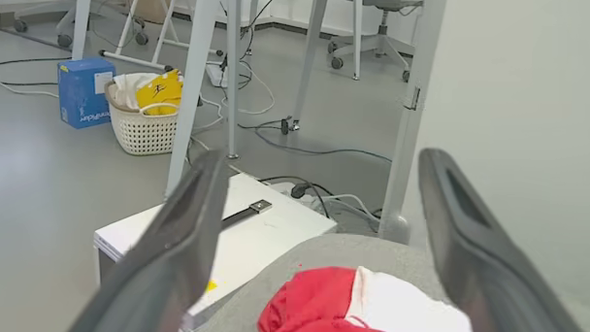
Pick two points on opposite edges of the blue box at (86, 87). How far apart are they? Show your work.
Actual size: about 22.3 cm
Endpoints: (86, 58), (86, 127)
Size in the image = 127 - 58 = 69 px
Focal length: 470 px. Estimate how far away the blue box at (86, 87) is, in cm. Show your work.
Depth = focal length * actual size / size in the image = 470 * 22.3 / 69 = 151.9 cm
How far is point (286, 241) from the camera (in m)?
0.81
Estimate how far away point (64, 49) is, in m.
2.38
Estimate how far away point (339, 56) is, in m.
2.71
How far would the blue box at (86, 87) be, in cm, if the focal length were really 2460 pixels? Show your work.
Depth = focal length * actual size / size in the image = 2460 * 22.3 / 69 = 795.0 cm
